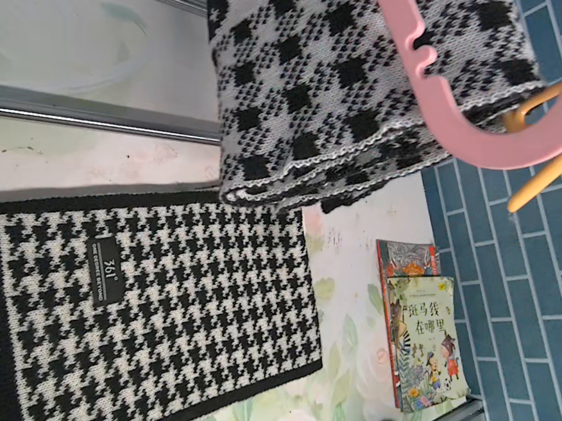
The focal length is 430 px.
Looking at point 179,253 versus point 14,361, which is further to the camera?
point 179,253

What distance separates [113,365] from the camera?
1.296 ft

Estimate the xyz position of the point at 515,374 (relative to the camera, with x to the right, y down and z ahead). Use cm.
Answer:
(40.1, 26.1, 78.1)

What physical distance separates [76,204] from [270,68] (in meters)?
0.213

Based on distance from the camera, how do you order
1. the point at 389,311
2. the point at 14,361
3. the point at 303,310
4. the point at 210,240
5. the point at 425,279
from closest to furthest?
1. the point at 14,361
2. the point at 210,240
3. the point at 303,310
4. the point at 389,311
5. the point at 425,279

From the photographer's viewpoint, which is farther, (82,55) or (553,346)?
(553,346)

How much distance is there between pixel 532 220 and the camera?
74.4 centimetres

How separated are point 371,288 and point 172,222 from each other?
0.345m

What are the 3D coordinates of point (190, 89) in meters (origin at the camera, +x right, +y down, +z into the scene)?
(-0.111, -0.139, 0.511)

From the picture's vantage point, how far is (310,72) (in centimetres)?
34.0

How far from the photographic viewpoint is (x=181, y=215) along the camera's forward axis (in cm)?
46.3

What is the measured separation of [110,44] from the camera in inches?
17.75

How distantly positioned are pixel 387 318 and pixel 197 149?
15.21 inches

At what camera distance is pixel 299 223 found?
57.0 cm

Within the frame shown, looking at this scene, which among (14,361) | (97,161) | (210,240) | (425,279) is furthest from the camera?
(425,279)

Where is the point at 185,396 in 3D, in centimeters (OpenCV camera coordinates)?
(-9.6, 17.1, 43.8)

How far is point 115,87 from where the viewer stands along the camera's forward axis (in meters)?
0.448

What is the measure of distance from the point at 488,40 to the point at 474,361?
0.702m

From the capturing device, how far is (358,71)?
0.319 m

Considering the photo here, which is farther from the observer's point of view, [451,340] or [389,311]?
[451,340]

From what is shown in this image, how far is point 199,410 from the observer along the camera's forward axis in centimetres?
44.5

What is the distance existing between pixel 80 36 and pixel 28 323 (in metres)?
0.267

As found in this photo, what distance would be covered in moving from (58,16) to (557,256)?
77.9 cm
